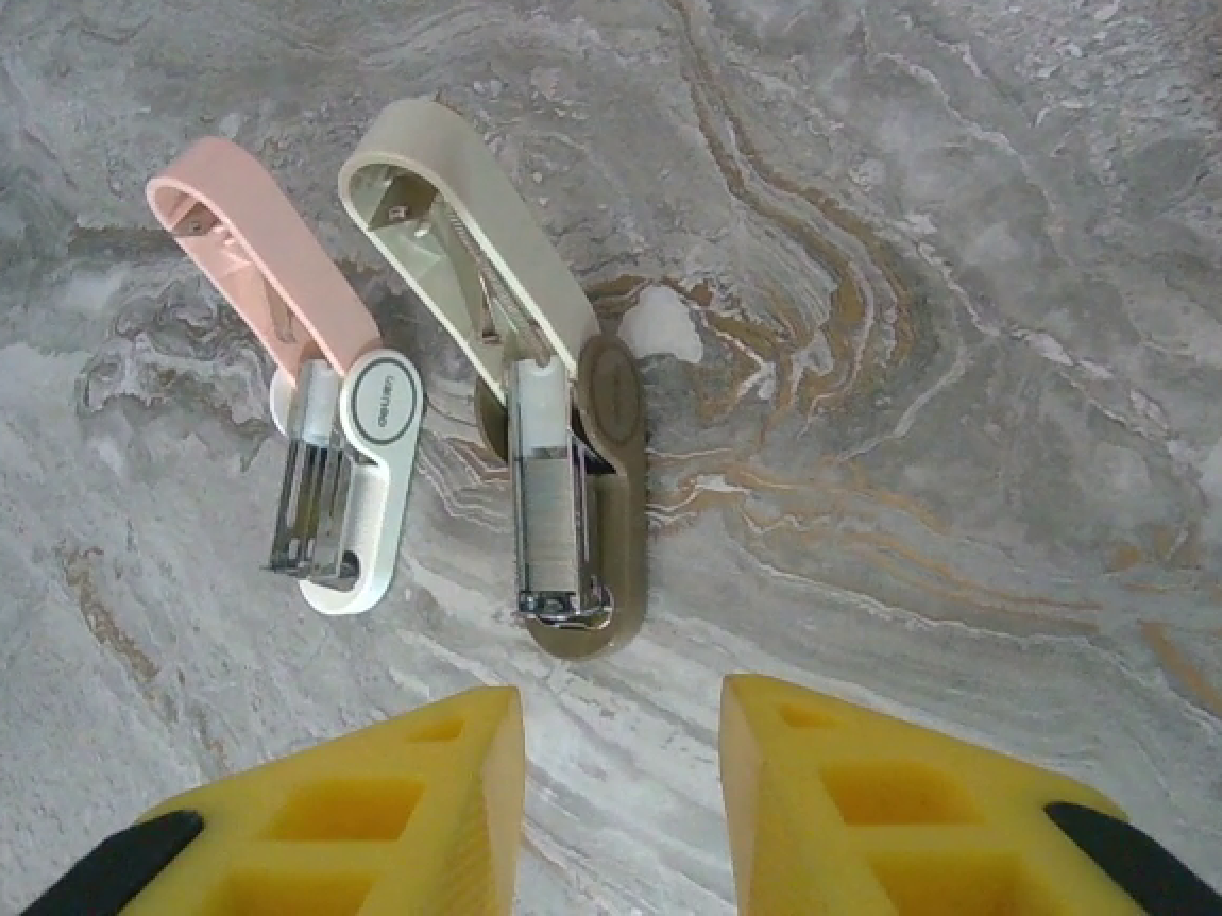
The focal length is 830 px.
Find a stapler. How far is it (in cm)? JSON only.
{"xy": [423, 183], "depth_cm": 14.2}
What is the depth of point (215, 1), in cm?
28.9
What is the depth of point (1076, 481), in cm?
13.9
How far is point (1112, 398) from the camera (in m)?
0.139
